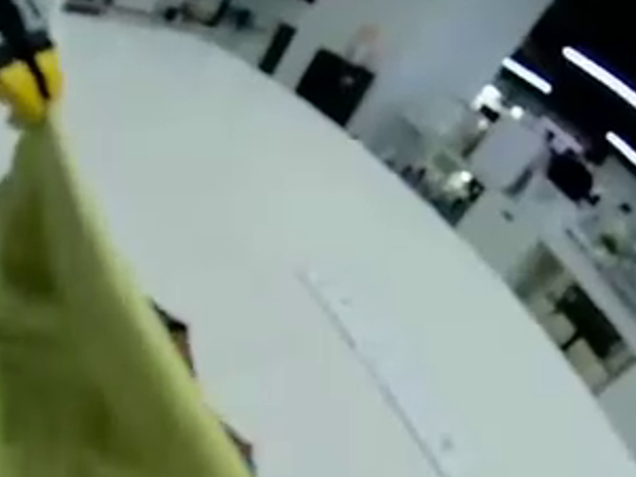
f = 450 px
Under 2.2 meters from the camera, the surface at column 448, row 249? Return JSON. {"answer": true}
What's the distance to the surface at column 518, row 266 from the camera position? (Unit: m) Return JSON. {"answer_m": 2.23}
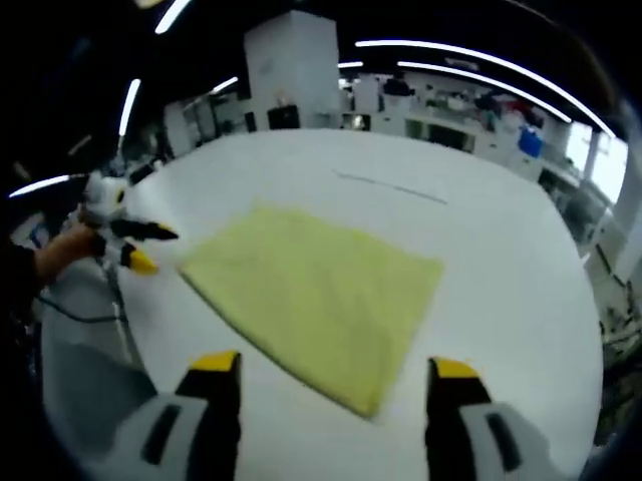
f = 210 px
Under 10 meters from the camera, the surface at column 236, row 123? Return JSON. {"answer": true}
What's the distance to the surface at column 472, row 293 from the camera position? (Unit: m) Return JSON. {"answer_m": 0.23}
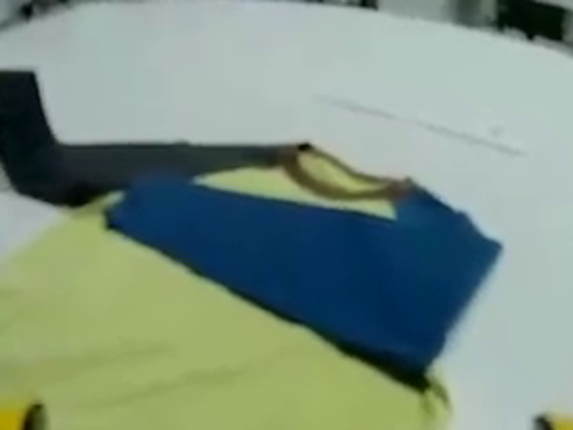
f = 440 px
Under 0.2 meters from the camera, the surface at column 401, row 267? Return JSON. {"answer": false}
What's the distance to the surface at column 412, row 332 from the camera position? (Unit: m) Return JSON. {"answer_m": 0.27}
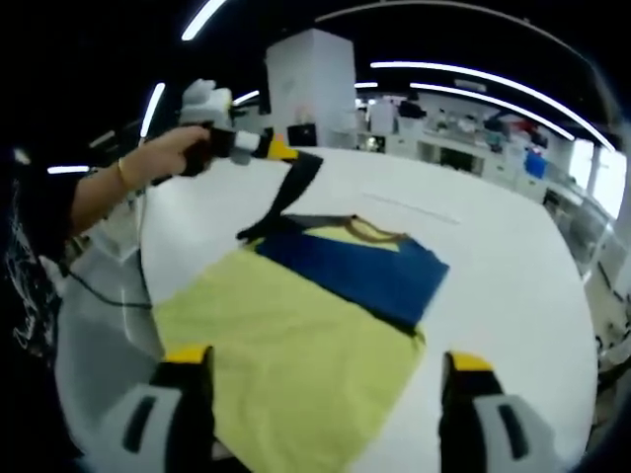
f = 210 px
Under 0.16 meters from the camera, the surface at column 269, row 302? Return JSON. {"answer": false}
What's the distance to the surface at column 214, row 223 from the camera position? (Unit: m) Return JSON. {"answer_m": 0.52}
